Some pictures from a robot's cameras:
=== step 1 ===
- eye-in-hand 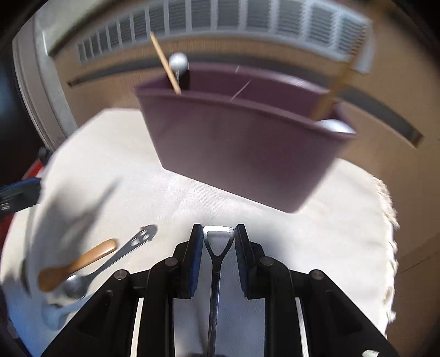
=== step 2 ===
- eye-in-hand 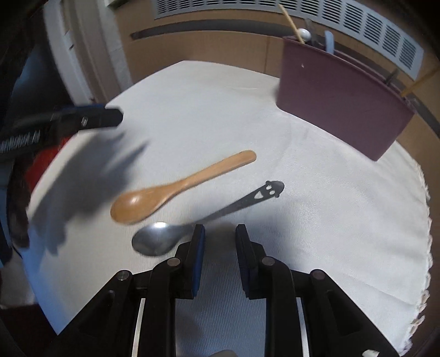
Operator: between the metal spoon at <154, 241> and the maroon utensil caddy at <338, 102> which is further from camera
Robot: The maroon utensil caddy.
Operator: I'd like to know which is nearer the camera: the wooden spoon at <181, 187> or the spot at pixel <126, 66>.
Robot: The wooden spoon at <181, 187>.
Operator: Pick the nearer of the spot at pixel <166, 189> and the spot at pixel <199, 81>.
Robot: The spot at pixel <166, 189>.
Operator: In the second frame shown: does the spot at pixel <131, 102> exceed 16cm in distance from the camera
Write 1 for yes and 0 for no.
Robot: 1
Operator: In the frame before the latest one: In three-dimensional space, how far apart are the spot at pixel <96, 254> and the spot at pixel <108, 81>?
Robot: Approx. 35.3cm.
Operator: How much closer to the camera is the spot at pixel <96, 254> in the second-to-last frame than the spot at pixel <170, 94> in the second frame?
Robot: 11.2cm.
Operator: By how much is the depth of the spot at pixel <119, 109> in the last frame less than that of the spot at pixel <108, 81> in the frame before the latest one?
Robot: 14.0cm.
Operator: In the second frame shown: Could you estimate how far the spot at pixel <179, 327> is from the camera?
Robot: Approx. 8.7cm.
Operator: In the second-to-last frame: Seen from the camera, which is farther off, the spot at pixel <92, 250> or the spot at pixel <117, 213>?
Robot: The spot at pixel <117, 213>.
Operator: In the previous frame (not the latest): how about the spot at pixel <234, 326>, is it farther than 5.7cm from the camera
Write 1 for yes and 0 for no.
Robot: 1
